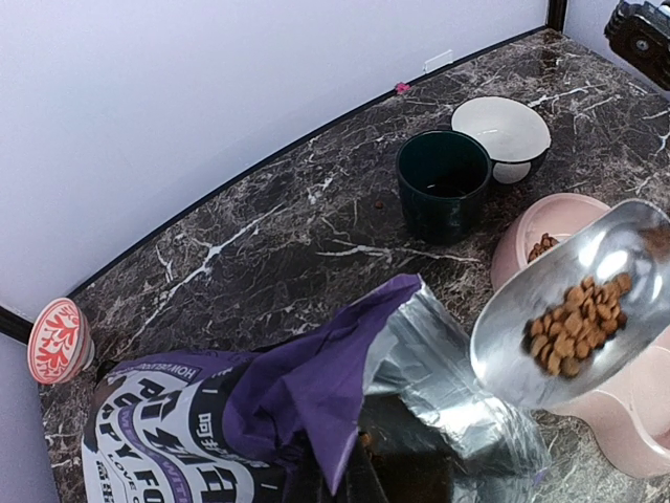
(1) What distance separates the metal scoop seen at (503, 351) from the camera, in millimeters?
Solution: 118 mm
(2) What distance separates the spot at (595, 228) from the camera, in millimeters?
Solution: 117 mm
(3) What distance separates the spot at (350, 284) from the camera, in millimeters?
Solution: 361 mm
